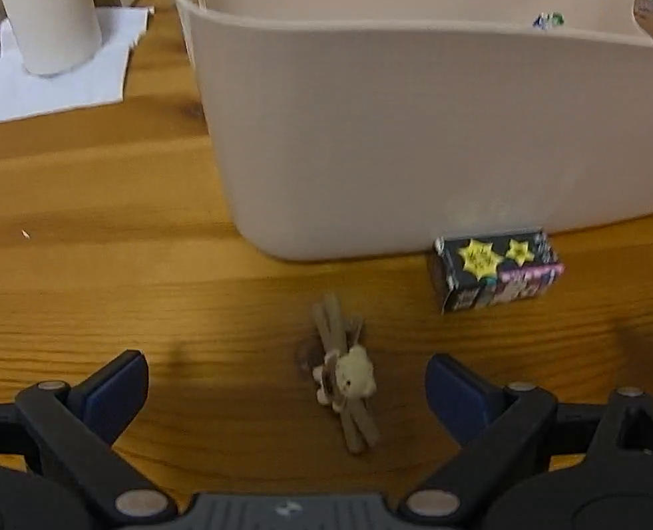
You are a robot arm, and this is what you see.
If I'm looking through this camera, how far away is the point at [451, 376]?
Roughly 12.8 cm
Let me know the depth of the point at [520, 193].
Roughly 18.4 cm
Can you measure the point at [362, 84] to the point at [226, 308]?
Roughly 11.3 cm
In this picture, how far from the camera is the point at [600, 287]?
Roughly 21.6 cm
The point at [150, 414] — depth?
Roughly 17.4 cm
